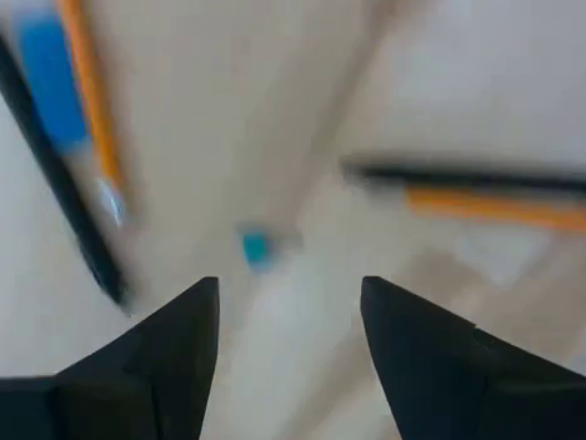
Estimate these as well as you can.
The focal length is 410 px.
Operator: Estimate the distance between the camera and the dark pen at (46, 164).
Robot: About 17.1 centimetres.
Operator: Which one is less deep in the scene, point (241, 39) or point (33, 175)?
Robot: Point (241, 39).
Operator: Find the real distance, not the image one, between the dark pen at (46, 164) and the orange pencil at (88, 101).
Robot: About 3.7 centimetres.
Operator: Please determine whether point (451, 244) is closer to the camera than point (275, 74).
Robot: No.
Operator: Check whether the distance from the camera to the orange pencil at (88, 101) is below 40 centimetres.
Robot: Yes.
